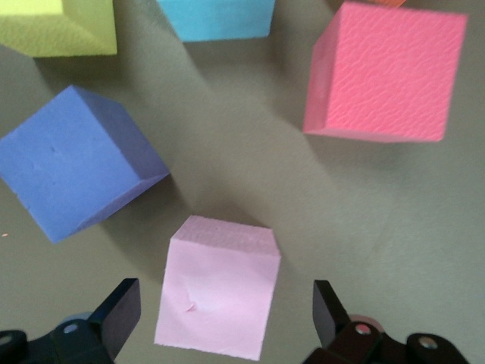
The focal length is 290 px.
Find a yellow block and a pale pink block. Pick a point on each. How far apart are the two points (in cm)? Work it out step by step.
Yellow block: at (39, 28), depth ≈ 15.6 cm
Pale pink block: at (223, 265), depth ≈ 15.6 cm
Gap across the image ≈ 16.0 cm
Depth gap = 15.6 − 15.6 = 0.0 cm
Straight-line distance = √(gap across the image² + depth gap²) = √(16.0² + 0.0²) = 16.0 cm
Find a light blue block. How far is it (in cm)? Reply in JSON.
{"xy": [78, 161], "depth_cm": 15.0}
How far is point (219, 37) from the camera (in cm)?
19.4
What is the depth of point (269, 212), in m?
0.21
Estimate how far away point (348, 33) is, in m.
0.14
